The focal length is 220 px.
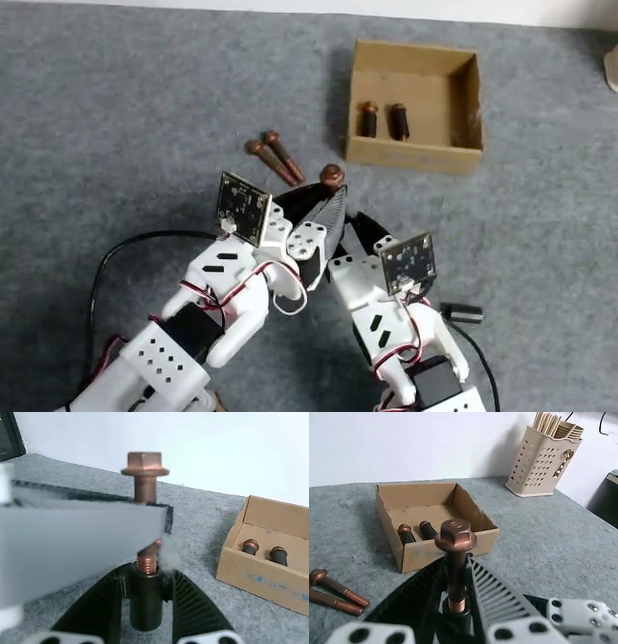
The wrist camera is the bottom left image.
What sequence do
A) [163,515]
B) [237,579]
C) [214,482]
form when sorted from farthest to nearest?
1. [214,482]
2. [237,579]
3. [163,515]

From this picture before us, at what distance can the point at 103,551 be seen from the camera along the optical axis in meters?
0.066

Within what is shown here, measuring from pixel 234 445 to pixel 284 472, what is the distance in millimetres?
107

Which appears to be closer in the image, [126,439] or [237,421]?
[237,421]

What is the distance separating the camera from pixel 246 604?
235 millimetres

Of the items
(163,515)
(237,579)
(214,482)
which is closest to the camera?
(163,515)

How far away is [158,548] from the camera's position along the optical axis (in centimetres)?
9.8

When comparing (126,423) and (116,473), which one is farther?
(116,473)

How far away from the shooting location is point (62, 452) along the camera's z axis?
2.011 feet

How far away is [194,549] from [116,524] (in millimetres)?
251

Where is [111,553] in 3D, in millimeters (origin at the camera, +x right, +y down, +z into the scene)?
(-16, 8, 69)

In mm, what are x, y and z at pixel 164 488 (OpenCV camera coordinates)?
(8, -89, 483)

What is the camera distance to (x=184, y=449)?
0.462 m

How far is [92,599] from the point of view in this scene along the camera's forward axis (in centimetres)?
8.8

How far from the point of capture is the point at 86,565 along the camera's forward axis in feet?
0.201

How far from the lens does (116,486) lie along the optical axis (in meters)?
0.487

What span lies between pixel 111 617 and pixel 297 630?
21.0cm

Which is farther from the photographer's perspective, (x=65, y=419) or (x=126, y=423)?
(x=65, y=419)

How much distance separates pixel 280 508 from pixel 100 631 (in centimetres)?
33.2

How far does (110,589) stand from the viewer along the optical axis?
95 mm

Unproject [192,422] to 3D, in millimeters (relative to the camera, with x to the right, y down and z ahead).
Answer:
(64, -207, 428)

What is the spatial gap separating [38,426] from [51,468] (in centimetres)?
13.8

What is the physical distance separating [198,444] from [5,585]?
453 mm
